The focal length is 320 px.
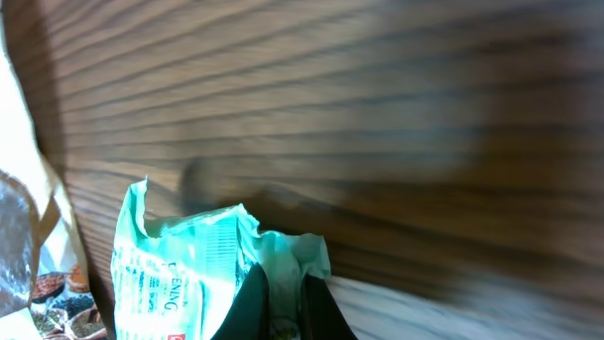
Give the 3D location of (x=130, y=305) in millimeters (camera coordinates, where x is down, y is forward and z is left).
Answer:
(45, 105, 57)

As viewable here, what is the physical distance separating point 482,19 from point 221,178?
8.9 cm

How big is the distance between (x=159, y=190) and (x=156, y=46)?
57 mm

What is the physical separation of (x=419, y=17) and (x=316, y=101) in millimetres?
32

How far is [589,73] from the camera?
2.48 inches

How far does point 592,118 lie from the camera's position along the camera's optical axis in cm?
6.5

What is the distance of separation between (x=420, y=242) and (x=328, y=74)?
5.2 centimetres

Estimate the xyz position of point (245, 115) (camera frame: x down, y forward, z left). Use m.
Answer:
(-0.017, 0.102, 0.018)

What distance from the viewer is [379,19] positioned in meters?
0.077

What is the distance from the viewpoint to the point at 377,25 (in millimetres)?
77

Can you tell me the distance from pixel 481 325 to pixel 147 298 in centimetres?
10.0

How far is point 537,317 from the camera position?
80 millimetres

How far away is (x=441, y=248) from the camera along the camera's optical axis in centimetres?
8.6

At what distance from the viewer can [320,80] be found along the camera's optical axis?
88mm

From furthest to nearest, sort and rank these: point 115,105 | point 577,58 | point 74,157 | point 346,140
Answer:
point 74,157 → point 115,105 → point 346,140 → point 577,58

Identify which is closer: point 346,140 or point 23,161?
point 346,140

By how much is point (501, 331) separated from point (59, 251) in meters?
0.196

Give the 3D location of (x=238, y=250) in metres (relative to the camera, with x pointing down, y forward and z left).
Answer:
(0.025, 0.099, 0.020)

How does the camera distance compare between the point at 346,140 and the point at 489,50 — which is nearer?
the point at 489,50

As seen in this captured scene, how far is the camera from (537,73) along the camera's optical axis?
0.066 metres

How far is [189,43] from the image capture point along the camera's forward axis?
0.104m

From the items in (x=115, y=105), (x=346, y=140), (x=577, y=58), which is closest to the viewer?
(x=577, y=58)

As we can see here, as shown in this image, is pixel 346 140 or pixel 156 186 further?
pixel 156 186
